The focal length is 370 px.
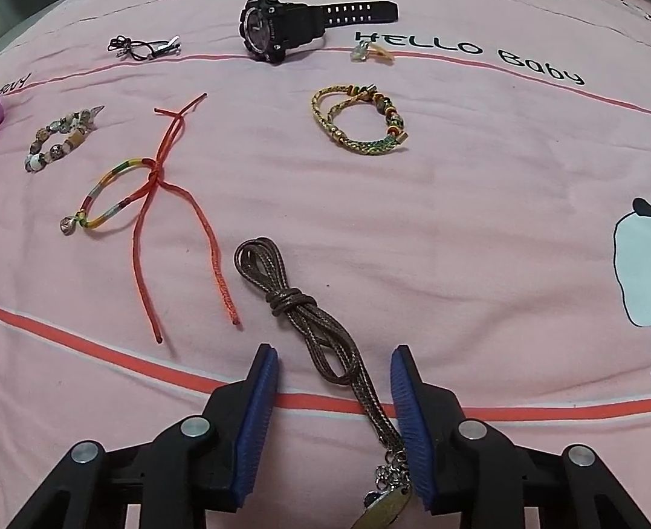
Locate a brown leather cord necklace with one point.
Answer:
[312,326]

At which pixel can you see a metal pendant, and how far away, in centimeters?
[379, 513], 8.9 centimeters

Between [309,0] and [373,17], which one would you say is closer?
[373,17]

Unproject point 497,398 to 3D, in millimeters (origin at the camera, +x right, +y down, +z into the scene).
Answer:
(57, 44, 108)

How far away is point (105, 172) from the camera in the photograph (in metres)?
0.183

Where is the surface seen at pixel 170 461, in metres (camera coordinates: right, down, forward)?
(-0.033, 0.041, 0.065)

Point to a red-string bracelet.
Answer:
(130, 194)

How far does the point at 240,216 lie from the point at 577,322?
0.145 metres

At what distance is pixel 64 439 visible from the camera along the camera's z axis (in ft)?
0.338

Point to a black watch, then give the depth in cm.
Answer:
(283,22), 22.2 cm

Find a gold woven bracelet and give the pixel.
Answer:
[361,120]

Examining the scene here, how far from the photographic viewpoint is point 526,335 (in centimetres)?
11.9

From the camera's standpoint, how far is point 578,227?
148mm

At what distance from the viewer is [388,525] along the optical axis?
0.289ft

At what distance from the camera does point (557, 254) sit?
0.139m

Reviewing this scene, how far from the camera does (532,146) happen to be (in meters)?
0.181

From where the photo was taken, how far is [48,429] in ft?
0.344

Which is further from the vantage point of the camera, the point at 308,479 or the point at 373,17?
the point at 373,17

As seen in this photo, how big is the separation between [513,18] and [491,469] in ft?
1.423

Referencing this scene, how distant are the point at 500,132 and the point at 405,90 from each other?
64 millimetres

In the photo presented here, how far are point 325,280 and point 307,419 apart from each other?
1.98 inches

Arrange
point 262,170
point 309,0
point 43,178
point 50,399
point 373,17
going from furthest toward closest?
1. point 309,0
2. point 373,17
3. point 43,178
4. point 262,170
5. point 50,399

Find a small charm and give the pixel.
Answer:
[368,49]
